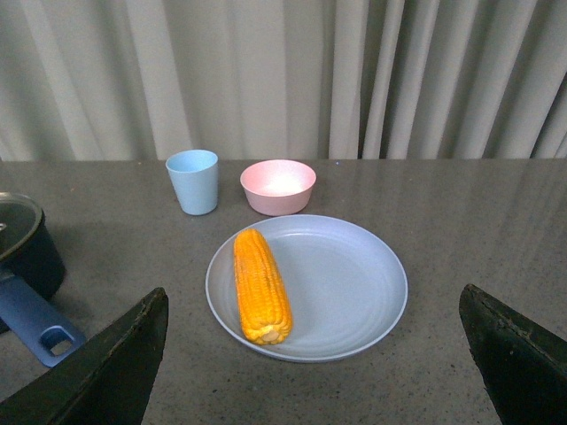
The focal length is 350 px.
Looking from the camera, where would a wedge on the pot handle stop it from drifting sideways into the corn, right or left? Right.
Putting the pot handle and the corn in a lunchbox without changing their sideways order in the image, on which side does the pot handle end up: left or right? Left.
